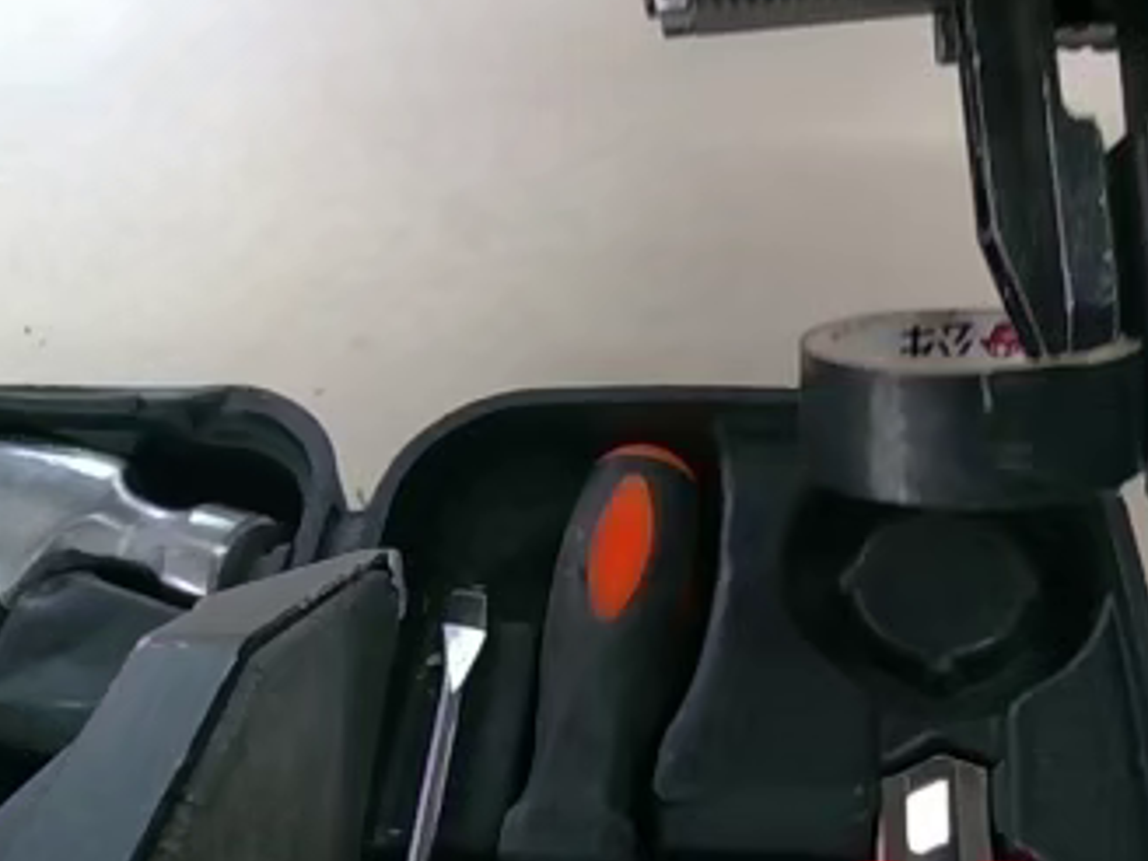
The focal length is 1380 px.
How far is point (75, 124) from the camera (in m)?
0.346
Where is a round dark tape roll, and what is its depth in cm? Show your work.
Pixel: (929, 411)
Opposite edges: (803, 409), (1142, 409)
Size in pixels = 1142 - 803 = 339 px
Physical size ≈ 4.9 cm
Distance from the camera = focal length · physical size / size in pixels = 1380 · 4.9 / 339 = 19.9 cm
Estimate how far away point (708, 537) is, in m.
0.251
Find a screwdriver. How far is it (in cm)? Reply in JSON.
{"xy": [617, 621], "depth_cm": 23.3}
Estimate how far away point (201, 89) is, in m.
0.356
